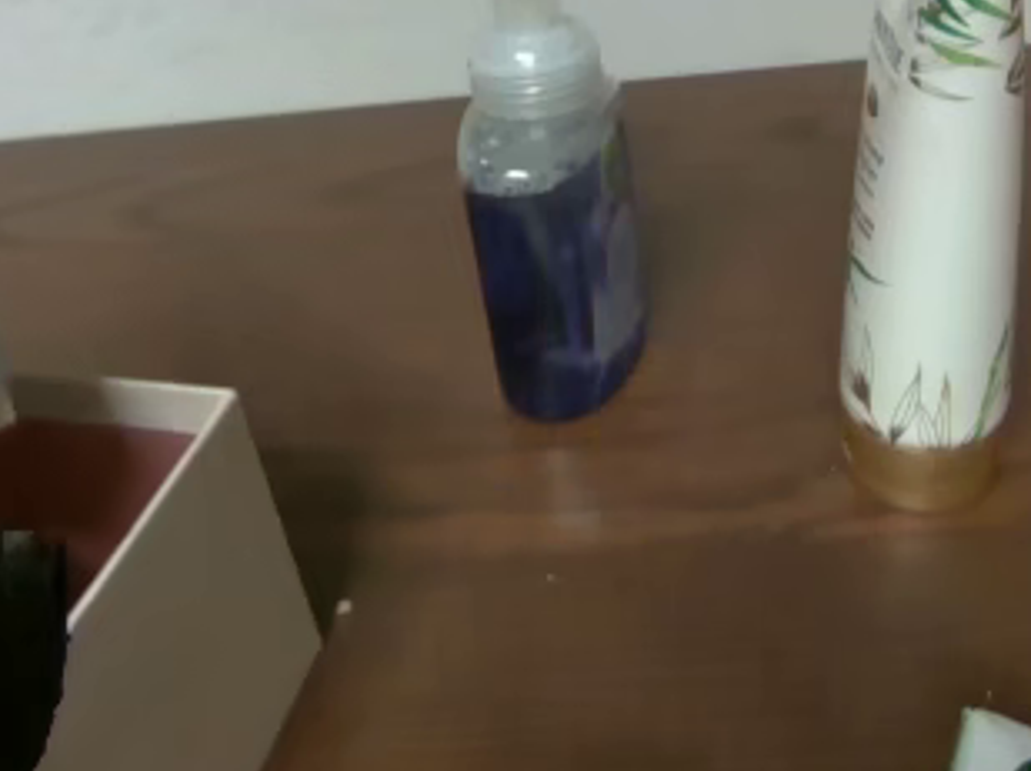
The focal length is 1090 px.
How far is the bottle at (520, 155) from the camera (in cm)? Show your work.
True size ≈ 5.1 cm
Edges: (462, 165), (620, 140)
Apparent size = √((620 − 462)² + (165 − 140)²) = 160 px
Distance = focal length × true size / apparent size = 1090 × 5.1 / 160 = 34.7 cm
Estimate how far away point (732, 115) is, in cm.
56.2
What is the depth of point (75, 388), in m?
0.264
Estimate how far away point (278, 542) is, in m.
0.271
